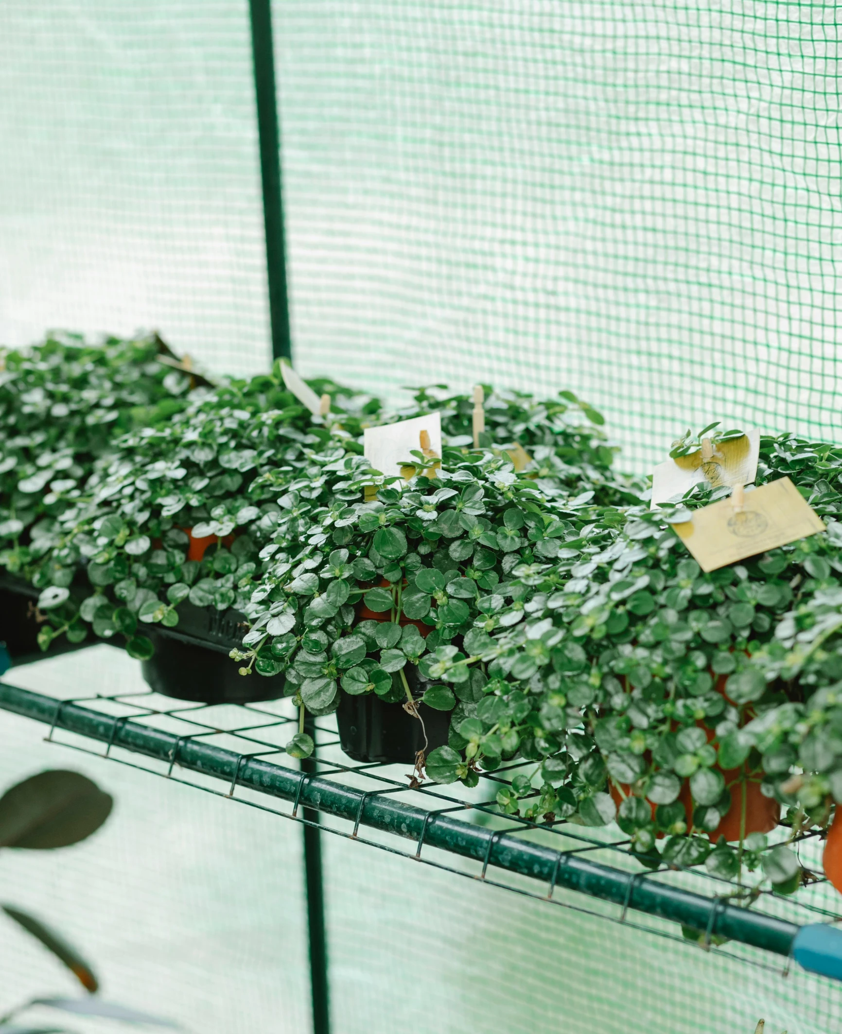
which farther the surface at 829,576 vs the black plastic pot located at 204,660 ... the black plastic pot located at 204,660
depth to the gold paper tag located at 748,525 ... 86.3 cm
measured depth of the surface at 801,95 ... 119.3 cm
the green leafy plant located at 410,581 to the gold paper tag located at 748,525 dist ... 22.8 cm
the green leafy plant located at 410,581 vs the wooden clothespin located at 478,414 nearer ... the green leafy plant
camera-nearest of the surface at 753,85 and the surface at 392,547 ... the surface at 392,547
